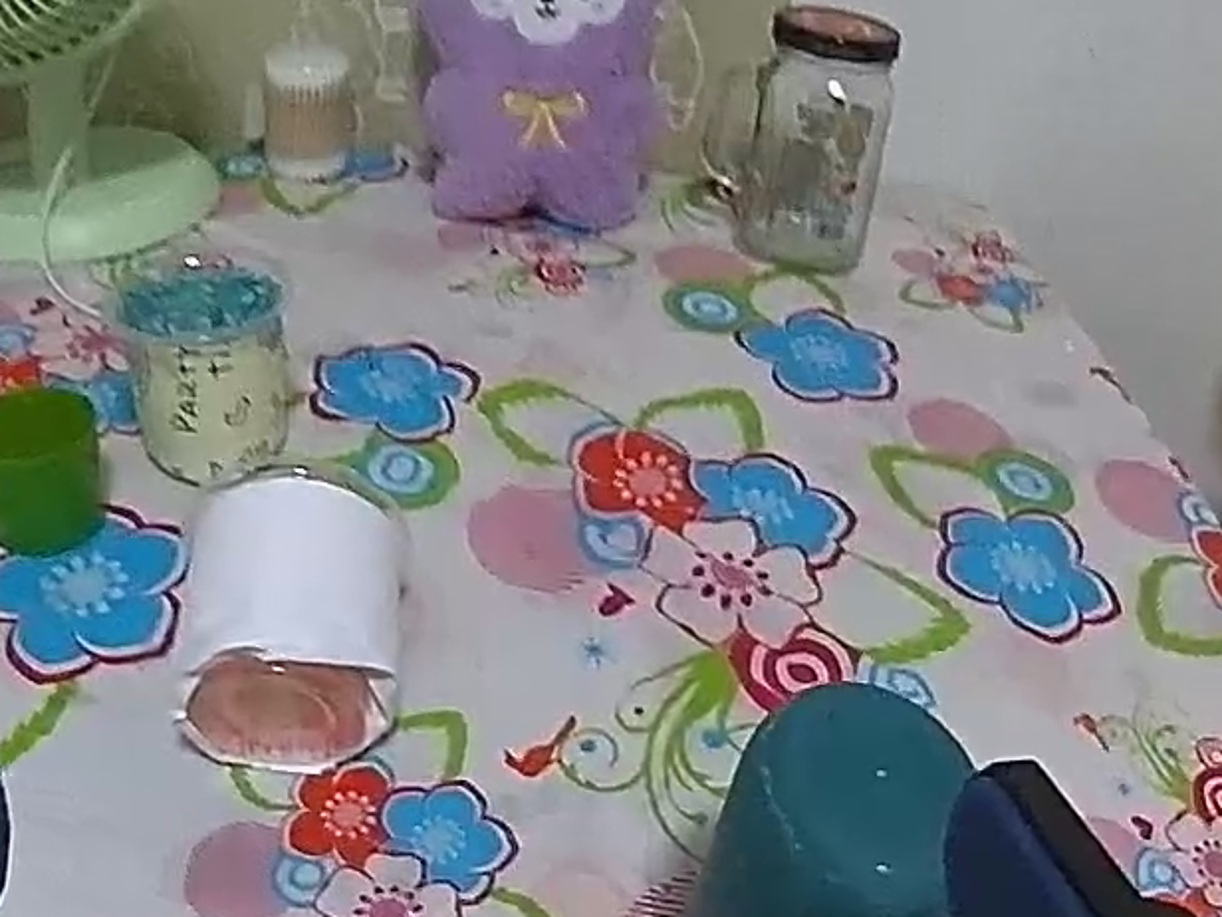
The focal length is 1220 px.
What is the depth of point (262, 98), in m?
0.774
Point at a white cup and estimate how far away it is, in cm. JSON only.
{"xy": [292, 610], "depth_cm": 34.3}
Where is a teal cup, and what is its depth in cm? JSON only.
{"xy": [808, 898], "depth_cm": 22.4}
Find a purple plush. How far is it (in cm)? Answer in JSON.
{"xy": [546, 64], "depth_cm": 66.2}
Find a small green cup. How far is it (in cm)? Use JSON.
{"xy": [34, 471], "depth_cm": 42.2}
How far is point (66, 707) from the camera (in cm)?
38.1
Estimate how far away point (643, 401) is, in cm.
55.5
